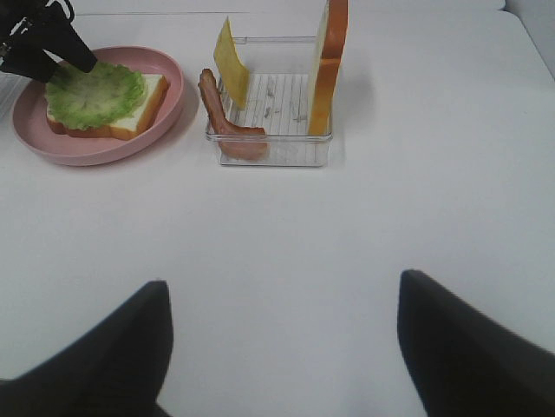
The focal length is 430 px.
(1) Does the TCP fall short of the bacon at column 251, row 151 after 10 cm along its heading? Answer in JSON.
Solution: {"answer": true}
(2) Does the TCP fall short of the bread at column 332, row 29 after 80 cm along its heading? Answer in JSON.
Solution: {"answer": false}
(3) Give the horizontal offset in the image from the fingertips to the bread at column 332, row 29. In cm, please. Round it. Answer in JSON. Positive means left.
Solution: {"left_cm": -5}
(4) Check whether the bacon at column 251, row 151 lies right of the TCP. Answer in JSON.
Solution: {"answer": false}
